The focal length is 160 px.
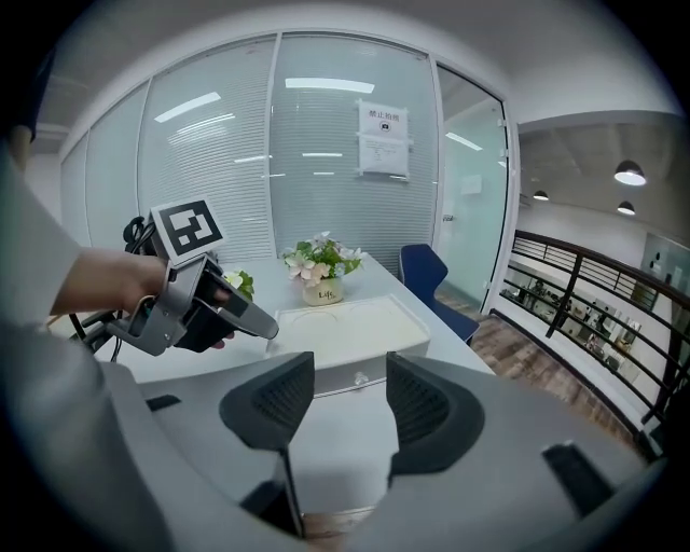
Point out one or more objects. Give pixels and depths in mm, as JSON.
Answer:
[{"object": "small knob", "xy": [359, 381], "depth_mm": 212}, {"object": "box", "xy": [350, 323], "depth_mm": 274}]

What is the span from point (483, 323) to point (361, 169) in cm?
193.2

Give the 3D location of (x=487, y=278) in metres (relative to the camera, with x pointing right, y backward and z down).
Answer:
(1.600, -1.530, 0.052)

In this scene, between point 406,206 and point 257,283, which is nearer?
point 257,283

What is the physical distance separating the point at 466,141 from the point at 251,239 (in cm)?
246.0

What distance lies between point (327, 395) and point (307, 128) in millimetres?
1166

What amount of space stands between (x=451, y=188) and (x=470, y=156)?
473mm

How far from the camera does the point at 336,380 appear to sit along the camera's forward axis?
20.8cm

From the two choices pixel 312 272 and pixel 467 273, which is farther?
pixel 467 273

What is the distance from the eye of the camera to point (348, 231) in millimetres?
997

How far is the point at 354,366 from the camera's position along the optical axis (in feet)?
0.677

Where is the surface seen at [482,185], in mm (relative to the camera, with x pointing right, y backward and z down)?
(1500, -1379, -988)

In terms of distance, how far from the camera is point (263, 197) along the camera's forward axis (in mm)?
824

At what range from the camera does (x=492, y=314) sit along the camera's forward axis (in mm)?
1577

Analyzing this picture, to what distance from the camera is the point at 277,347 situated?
219mm

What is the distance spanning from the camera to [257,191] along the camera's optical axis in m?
0.803

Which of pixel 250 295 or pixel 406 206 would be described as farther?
pixel 406 206

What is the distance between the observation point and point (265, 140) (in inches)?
27.76
